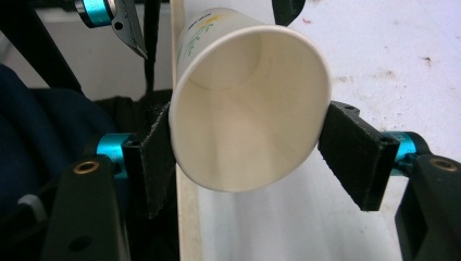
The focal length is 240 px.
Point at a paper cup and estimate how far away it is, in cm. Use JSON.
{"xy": [247, 109], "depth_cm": 13.5}
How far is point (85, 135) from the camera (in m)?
0.28
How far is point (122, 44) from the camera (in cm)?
114.2
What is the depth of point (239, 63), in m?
0.14
